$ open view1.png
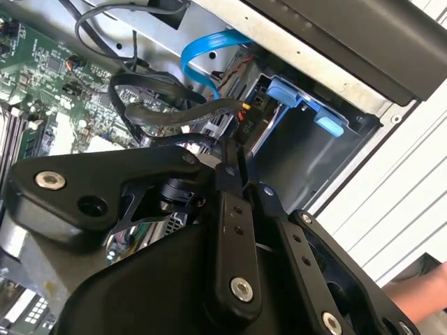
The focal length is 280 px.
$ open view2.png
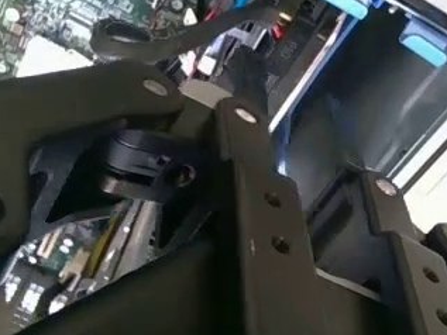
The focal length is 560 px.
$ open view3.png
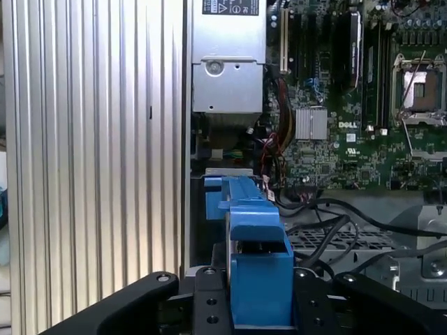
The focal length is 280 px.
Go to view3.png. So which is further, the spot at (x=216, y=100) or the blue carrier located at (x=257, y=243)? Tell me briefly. The spot at (x=216, y=100) is more distant.
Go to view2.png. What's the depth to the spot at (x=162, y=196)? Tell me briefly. It's about 116 mm away.
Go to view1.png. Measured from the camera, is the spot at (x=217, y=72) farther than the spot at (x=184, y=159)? yes
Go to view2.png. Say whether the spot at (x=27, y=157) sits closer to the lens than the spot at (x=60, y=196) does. yes
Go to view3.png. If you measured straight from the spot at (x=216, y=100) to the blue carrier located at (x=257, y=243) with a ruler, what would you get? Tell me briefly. approx 168 mm
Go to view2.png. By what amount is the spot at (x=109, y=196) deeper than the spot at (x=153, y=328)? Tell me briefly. Around 37 mm, I think.
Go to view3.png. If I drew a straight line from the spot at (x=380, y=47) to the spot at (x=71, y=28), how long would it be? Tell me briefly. I get 441 mm.
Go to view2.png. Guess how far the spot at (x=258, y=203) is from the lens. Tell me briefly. Approximately 93 mm.
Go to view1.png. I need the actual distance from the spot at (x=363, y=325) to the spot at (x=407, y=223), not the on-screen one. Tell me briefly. About 350 mm.
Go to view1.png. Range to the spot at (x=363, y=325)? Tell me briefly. The spot at (x=363, y=325) sits about 81 mm away.
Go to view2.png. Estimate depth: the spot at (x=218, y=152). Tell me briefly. 111 mm, roughly.
